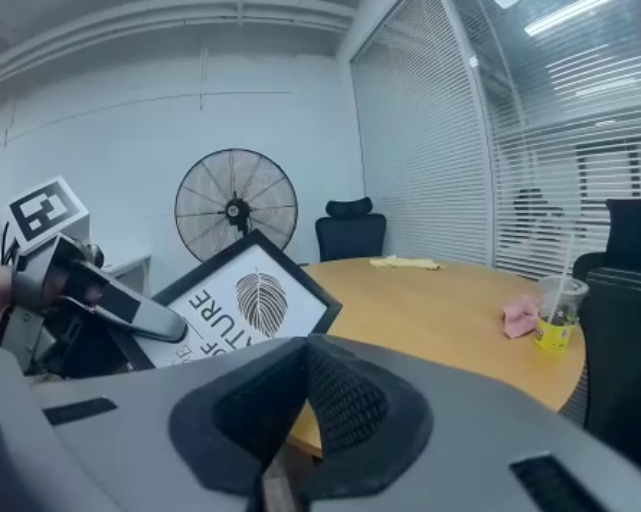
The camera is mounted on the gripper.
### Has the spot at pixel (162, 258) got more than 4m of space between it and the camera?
no

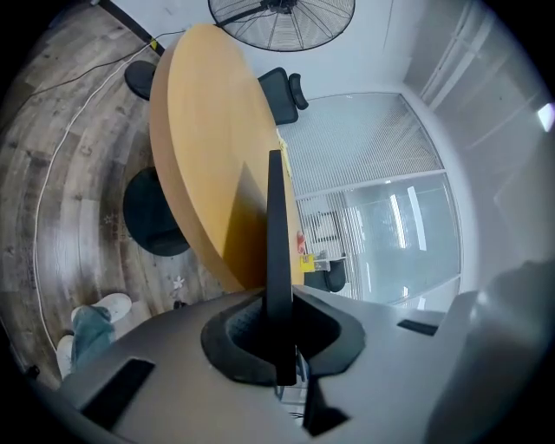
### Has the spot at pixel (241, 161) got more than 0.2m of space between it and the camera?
no

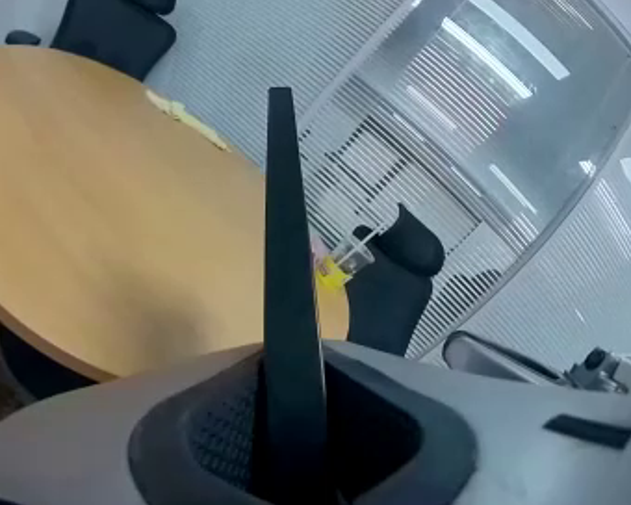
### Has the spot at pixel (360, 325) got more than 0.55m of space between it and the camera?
yes

